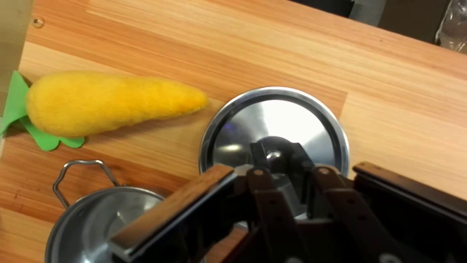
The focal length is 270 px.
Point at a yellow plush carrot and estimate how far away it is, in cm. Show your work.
Pixel: (109, 104)
Opposite edges: (26, 109), (199, 89)
Size in pixels = √((199 − 26)² + (109 − 89)²) = 174 px
True size ≈ 10.2 cm
Distance from the camera = focal length × true size / size in pixels = 270 × 10.2 / 174 = 15.8 cm
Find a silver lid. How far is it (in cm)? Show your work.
Pixel: (237, 128)
Opposite edges: (207, 128), (344, 132)
Size in pixels = √((344 − 207)² + (132 − 128)²) = 137 px
True size ≈ 9.2 cm
Distance from the camera = focal length × true size / size in pixels = 270 × 9.2 / 137 = 18.1 cm
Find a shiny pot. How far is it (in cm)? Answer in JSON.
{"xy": [106, 219], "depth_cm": 18.7}
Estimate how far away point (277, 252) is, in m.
0.071
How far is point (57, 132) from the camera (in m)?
0.163
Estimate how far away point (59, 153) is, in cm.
19.2
